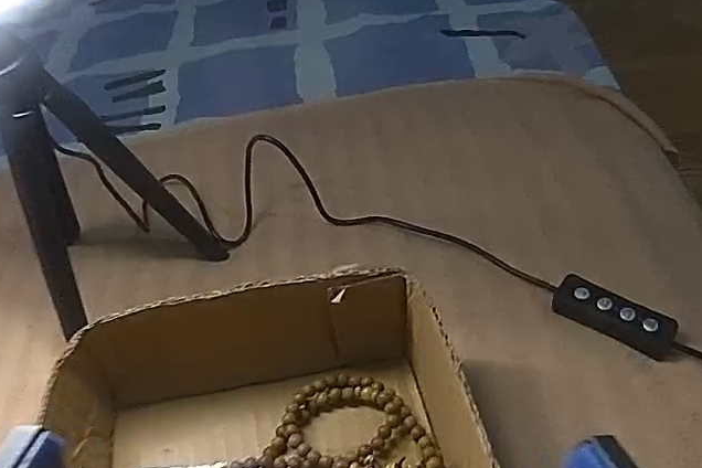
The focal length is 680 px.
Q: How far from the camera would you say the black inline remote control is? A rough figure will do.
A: Approximately 32 cm
